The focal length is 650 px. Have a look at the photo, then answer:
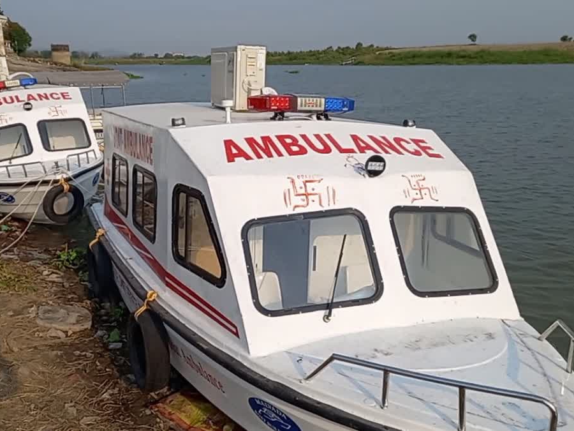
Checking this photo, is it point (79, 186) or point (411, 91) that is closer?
point (79, 186)

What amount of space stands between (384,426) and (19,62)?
59270 millimetres

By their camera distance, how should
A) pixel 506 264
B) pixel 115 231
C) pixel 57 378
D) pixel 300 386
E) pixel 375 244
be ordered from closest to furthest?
pixel 300 386 → pixel 375 244 → pixel 57 378 → pixel 115 231 → pixel 506 264

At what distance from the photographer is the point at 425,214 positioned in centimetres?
517

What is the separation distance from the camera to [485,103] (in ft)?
106

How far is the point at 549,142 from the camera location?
21.3 meters

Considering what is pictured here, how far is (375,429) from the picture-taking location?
3735 millimetres

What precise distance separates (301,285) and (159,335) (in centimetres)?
138

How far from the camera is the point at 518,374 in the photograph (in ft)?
13.6

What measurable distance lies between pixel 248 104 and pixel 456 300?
264cm

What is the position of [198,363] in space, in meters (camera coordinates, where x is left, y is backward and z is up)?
(0.70, -5.06, -1.17)

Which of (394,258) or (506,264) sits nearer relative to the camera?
(394,258)

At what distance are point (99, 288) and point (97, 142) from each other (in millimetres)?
6572

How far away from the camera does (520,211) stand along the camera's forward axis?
45.4ft

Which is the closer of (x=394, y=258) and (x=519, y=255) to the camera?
(x=394, y=258)

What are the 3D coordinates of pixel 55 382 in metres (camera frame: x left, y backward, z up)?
(2.29, -6.29, -1.65)

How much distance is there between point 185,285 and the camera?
17.0 feet

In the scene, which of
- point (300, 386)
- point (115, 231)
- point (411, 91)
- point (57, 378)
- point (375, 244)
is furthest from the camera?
point (411, 91)

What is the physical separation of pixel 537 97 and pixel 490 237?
32.5m

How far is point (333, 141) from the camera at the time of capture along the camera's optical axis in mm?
5187

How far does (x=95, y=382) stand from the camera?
6.36 metres

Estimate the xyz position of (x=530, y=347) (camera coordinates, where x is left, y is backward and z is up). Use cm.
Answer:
(-167, -452, -91)

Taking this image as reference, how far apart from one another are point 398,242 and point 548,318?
5074 millimetres
